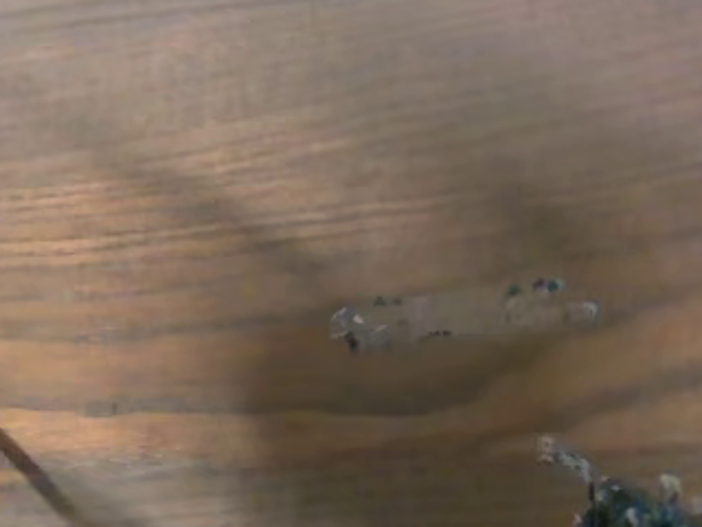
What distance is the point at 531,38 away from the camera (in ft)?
0.968

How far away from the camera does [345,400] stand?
0.742 feet

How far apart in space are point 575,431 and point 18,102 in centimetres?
24.2

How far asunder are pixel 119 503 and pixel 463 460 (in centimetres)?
10.5

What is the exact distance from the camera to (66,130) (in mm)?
275

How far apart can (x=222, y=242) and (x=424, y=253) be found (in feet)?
0.228

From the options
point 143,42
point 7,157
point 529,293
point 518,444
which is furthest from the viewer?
point 143,42

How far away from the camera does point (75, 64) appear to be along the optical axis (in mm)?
291

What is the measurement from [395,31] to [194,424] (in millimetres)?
176

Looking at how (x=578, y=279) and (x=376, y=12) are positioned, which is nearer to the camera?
(x=578, y=279)

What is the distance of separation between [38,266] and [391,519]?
5.89 inches

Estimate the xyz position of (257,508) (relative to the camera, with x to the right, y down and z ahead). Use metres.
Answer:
(-0.028, 0.073, 0.209)

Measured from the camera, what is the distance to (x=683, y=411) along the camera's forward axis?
228 mm

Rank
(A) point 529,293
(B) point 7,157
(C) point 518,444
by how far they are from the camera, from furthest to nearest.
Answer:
1. (B) point 7,157
2. (A) point 529,293
3. (C) point 518,444

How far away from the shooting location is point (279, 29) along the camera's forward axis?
0.298 metres

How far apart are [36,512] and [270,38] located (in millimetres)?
204

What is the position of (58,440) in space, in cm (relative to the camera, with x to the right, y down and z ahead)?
(-9.4, 5.7, 21.6)

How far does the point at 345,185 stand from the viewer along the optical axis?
263 mm

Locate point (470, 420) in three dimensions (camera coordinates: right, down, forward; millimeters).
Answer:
(35, 48, 225)

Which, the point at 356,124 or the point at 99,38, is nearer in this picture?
the point at 356,124

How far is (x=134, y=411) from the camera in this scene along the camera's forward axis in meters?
0.222

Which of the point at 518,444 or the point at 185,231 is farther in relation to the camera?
the point at 185,231

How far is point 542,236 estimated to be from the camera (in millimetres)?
255
